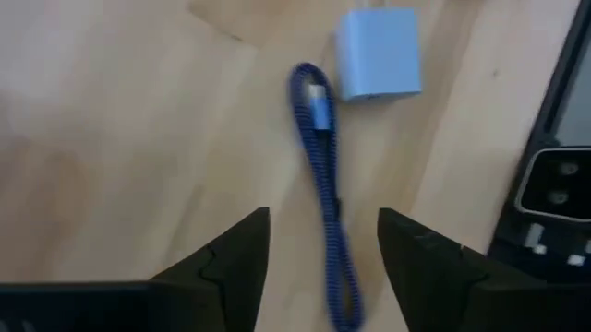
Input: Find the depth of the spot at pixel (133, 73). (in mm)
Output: Close to 150 millimetres.
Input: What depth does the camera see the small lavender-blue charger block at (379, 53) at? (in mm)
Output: Its depth is about 155 millimetres.
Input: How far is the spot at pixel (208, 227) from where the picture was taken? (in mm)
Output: It's 159 millimetres away.
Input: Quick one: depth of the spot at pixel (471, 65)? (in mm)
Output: It's 196 millimetres away.
